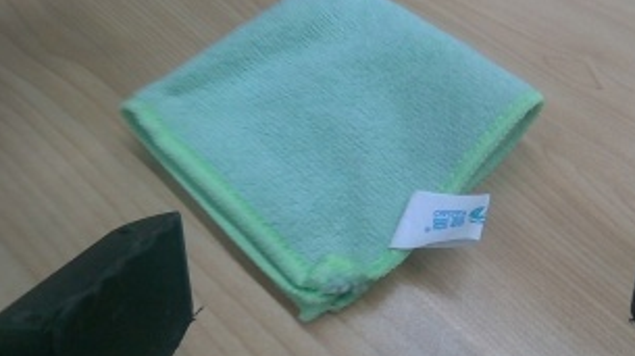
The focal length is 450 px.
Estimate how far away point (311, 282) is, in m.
0.155
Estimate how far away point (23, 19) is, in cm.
24.0
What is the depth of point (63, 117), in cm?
20.4
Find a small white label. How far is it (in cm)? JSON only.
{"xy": [440, 219], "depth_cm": 15.3}
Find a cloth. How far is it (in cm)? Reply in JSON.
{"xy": [332, 138], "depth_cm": 17.7}
